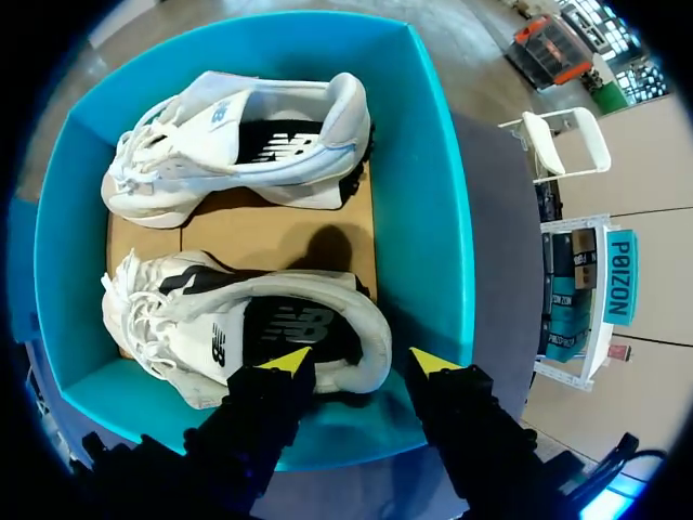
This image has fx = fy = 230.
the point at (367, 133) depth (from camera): 13.8 centimeters.
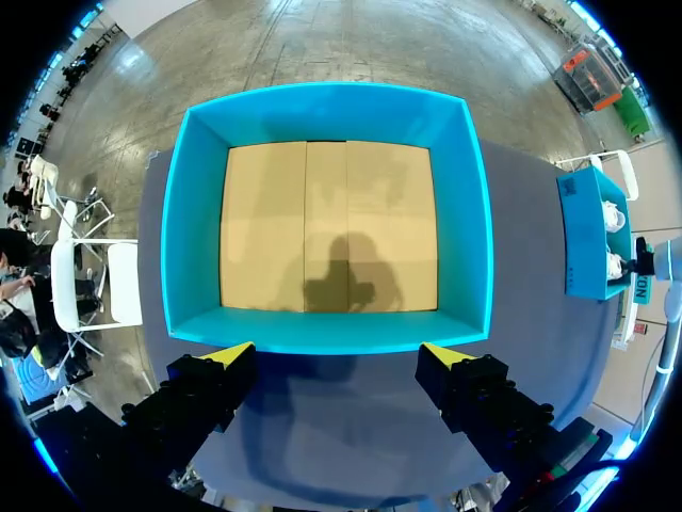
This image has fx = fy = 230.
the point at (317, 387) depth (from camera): 34.2 centimeters.
